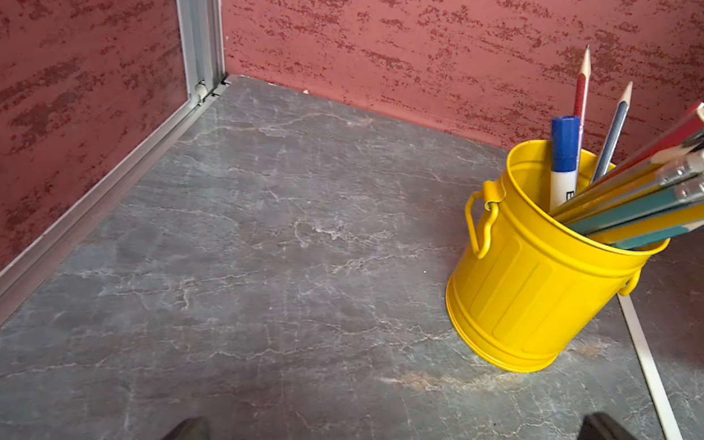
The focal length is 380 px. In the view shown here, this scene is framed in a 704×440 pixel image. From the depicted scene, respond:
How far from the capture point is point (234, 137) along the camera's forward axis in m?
0.380

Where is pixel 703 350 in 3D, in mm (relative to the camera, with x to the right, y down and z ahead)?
(289, 101, 282)

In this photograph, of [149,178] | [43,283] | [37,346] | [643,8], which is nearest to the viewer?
[37,346]

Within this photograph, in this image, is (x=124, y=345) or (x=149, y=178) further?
(x=149, y=178)

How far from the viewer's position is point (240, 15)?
458 mm

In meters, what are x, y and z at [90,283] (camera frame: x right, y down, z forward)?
(-0.158, 0.036, 0.254)

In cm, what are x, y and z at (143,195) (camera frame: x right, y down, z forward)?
(-15.6, -1.7, 31.0)

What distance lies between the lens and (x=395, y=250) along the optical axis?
1.016ft

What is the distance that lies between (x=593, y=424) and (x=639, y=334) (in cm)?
26.9

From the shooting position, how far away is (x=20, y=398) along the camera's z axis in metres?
0.206

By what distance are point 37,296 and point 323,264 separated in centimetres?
16.7

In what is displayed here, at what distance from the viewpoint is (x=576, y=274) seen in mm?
185

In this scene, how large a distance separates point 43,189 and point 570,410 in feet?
1.351

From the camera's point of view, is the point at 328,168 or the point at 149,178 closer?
the point at 149,178

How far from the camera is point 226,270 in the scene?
10.79 inches

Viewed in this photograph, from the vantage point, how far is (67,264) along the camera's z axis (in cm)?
26.1

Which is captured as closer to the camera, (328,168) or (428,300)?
(428,300)

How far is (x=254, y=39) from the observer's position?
0.472 metres

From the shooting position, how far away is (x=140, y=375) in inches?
8.66

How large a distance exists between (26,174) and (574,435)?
16.20 inches

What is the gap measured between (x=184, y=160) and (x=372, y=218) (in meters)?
0.167

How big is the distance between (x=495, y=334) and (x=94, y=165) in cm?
36.9

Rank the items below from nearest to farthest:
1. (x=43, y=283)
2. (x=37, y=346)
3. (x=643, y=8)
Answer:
(x=37, y=346) < (x=43, y=283) < (x=643, y=8)
